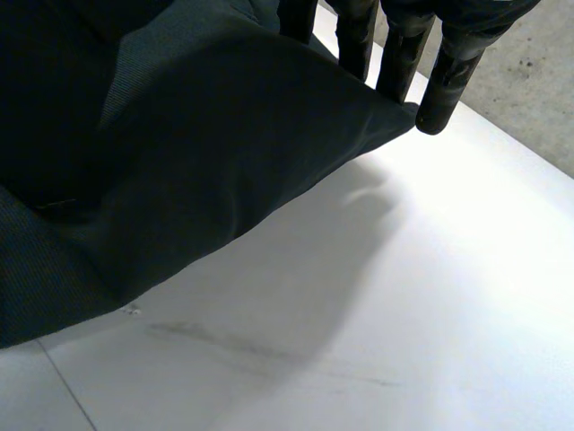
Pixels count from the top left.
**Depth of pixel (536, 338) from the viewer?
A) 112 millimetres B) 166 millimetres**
B) 166 millimetres

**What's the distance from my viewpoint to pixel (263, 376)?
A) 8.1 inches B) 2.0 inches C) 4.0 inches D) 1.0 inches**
C) 4.0 inches

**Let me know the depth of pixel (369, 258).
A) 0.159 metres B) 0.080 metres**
A) 0.159 metres

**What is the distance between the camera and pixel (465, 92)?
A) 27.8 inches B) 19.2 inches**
B) 19.2 inches

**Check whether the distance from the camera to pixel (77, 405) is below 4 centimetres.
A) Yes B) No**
B) No

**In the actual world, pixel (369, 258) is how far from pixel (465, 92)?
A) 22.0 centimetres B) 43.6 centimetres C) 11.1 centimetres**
B) 43.6 centimetres

